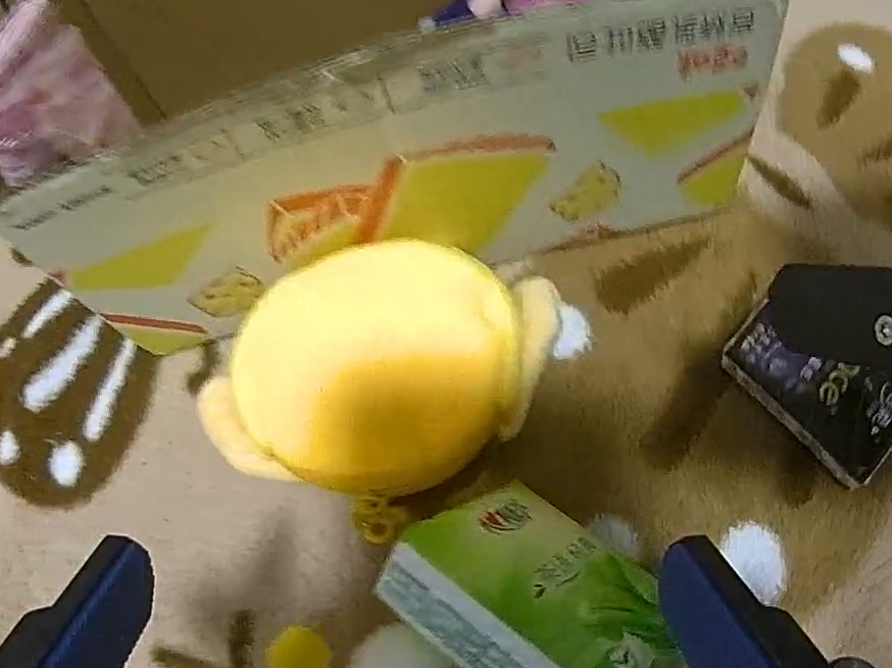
[request] Is the width of the yellow round plush located at (x=373, y=372) under 13 cm? Format: JSON
[reply] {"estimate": true}
[request] For a robot that picked up the pink cloth pack located at (x=33, y=96), which way would it carry it to reach the yellow round plush located at (x=373, y=372), left or right in the frame? Format: JSON
[reply] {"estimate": "right"}
[request] Which horizontal direction in the frame leads the pink cloth pack located at (x=33, y=96) to the cardboard box located at (x=548, y=621)? Format: JSON
[reply] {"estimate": "right"}
[request] vertically in the picture, does the cardboard box located at (x=548, y=621) go down or up to reach the pink cloth pack located at (x=33, y=96)? Format: JSON
[reply] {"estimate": "up"}
[request] vertically in the picture, does the cardboard box located at (x=548, y=621) go down or up to reach the yellow round plush located at (x=373, y=372)? Format: JSON
[reply] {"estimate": "up"}
